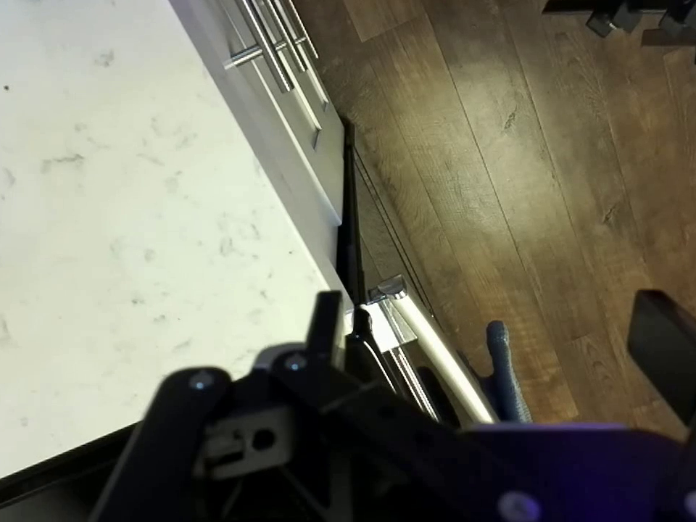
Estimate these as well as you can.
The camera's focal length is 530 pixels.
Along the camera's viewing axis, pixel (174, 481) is 85 millimeters out.
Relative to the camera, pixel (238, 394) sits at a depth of 114 millimeters.
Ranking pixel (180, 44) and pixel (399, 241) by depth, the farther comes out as pixel (399, 241).
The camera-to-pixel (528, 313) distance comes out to 1427 millimeters.
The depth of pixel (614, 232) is 1328 millimeters.
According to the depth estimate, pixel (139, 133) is 347 millimeters from the camera.
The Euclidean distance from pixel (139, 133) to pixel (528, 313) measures 1268 millimeters.
